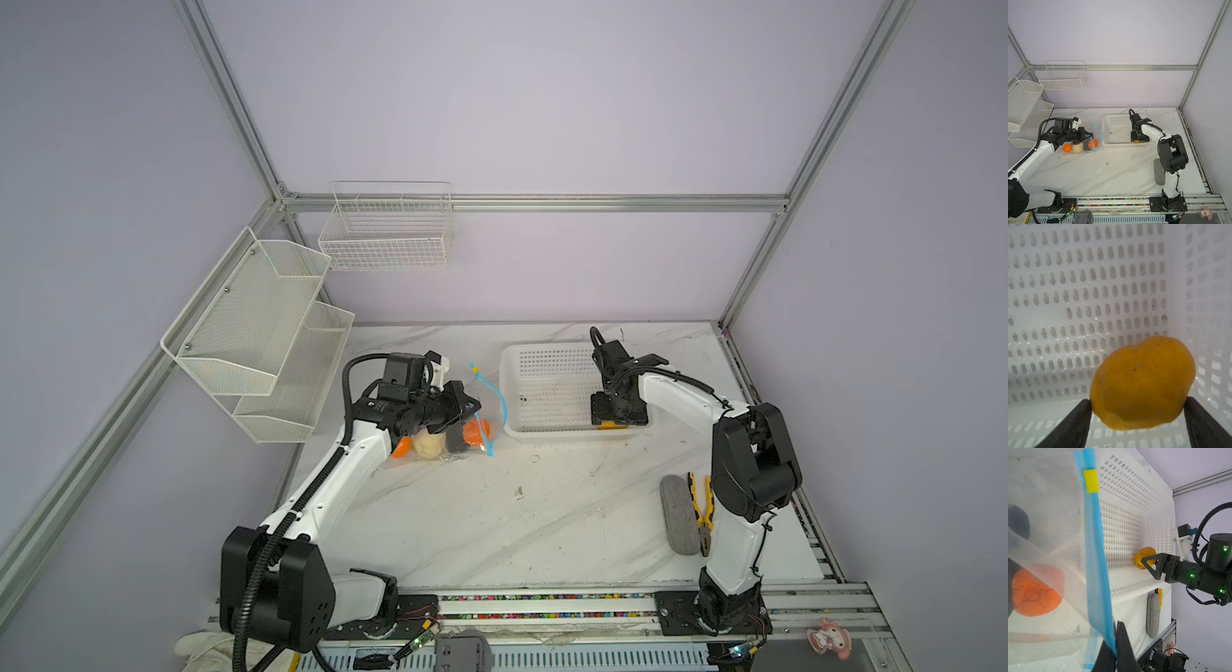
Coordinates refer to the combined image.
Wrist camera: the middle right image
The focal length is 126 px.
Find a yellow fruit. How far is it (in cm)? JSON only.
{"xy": [1143, 379], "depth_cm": 8.2}
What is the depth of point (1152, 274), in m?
0.126
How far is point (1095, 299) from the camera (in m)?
0.128
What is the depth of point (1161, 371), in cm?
8.3
